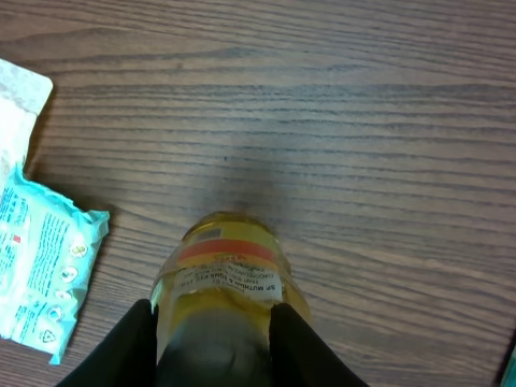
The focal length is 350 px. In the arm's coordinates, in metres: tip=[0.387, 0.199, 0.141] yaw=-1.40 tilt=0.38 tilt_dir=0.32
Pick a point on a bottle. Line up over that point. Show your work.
Bottle: pixel (204, 310)
Spot straight below the gripper: (224, 319)
Offset right in the picture ≈ -0.006 m
Offset up in the picture ≈ 0.003 m
Picture right, in the arm's axes = (cos(yaw), sin(yaw)) = (cos(-1.40), sin(-1.40)) = (0.170, -0.985)
Picture up, in the arm's axes = (-sin(yaw), cos(yaw)) = (0.985, 0.170)
Move = offset right * picture right + offset up * picture up = -0.006 * (0.170, -0.985) + 0.003 * (0.985, 0.170) = (0.002, 0.006) m
New position = tip + move = (0.387, 0.199) + (0.002, 0.006) = (0.389, 0.205) m
Distance to move = sqrt(0.002^2 + 0.006^2) = 0.006 m
Already lined up (within 0.02 m)? 0.006 < 0.02, so yes
